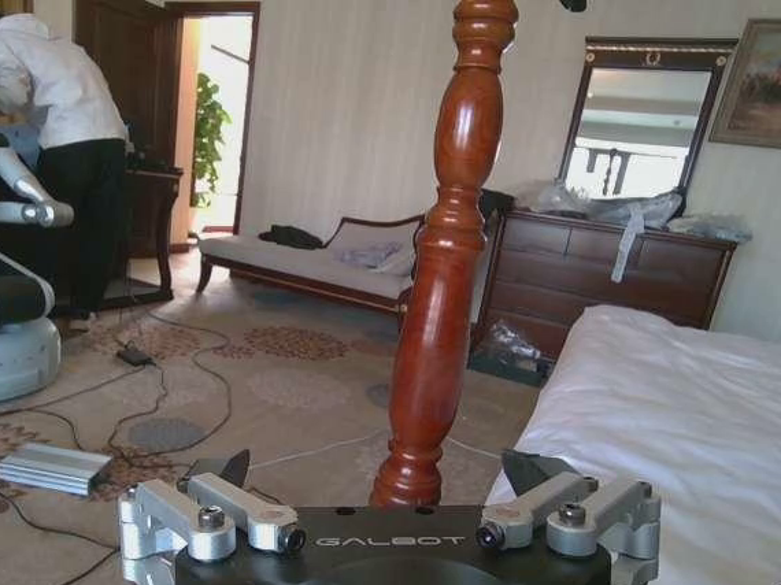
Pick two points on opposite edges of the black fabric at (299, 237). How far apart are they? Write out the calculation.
Physical span ≈ 39.8 cm
Opposite edges: (270, 231), (322, 243)
Span in the image = √((322 − 270)² + (243 − 231)²) = 53 px
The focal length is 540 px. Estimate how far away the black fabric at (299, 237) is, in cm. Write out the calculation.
Depth = focal length × physical span ÷ span in the image = 540 × 39.8 ÷ 53 = 405.5 cm
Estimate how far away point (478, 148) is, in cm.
63.3
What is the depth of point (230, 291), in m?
3.900
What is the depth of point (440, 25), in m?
3.493
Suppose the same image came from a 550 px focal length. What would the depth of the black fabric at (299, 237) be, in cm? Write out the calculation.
Depth = focal length × physical span ÷ span in the image = 550 × 39.8 ÷ 53 = 413.0 cm
